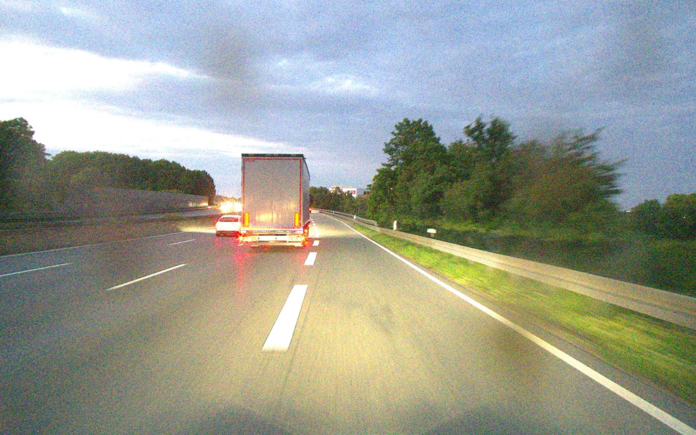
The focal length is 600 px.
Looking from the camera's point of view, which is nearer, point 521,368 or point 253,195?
point 521,368

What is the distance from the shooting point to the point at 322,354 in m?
6.69

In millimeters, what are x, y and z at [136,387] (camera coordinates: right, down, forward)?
(-1906, 1462, 5441)

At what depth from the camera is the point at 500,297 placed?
1113 centimetres

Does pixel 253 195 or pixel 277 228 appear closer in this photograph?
pixel 253 195

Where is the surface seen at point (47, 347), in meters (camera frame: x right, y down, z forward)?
(-3.49, 1.44, 7.02)

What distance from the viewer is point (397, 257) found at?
74.5ft

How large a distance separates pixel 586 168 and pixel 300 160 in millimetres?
10632

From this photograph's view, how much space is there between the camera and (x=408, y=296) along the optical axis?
1163 cm

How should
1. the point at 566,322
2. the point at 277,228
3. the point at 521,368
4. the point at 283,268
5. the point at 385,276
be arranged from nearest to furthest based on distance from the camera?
the point at 521,368, the point at 566,322, the point at 385,276, the point at 283,268, the point at 277,228

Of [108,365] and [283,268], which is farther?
[283,268]

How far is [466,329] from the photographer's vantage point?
8.27m

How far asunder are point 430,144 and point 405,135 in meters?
8.45

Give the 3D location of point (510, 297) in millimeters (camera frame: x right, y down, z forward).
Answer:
(2996, 1404, 11021)

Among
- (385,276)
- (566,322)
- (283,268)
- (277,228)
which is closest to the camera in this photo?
(566,322)

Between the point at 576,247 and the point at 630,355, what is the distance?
11903 mm

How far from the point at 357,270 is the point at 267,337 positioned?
9666 mm

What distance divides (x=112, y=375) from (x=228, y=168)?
1800 cm

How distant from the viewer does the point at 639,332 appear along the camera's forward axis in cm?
684

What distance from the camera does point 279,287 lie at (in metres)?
12.9

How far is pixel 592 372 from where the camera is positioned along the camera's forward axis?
5.97 m

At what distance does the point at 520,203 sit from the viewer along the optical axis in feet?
71.2

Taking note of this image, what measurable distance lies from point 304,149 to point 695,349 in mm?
18593
